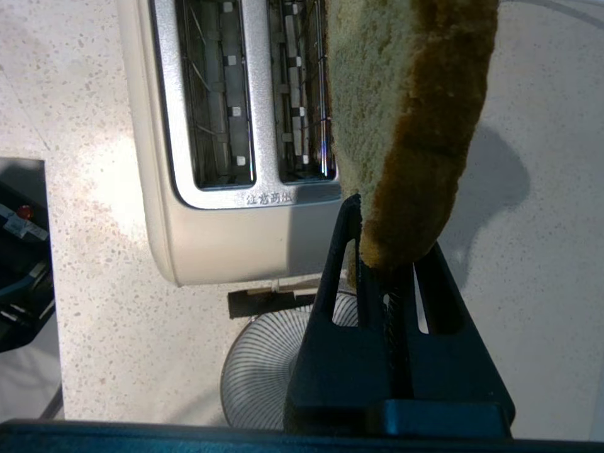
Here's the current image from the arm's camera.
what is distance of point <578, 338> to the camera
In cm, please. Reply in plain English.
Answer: Point <578, 338> sits 46.1 cm from the camera.
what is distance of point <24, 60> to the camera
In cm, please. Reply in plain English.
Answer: Point <24, 60> sits 32.3 cm from the camera.
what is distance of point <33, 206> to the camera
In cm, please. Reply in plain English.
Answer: Point <33, 206> sits 89.7 cm from the camera.
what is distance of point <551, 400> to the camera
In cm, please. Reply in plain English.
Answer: Point <551, 400> sits 47.1 cm from the camera.
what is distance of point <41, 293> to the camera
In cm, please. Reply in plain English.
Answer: Point <41, 293> sits 101.5 cm from the camera.
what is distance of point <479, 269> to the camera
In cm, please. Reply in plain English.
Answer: Point <479, 269> sits 42.6 cm from the camera.
